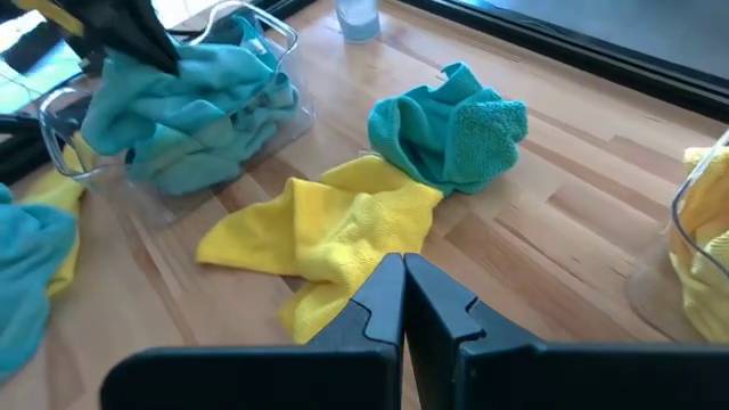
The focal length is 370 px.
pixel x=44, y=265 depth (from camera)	363 millimeters
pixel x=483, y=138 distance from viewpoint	320 millimeters
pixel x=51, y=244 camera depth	371 millimeters
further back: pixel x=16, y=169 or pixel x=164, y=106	pixel x=16, y=169
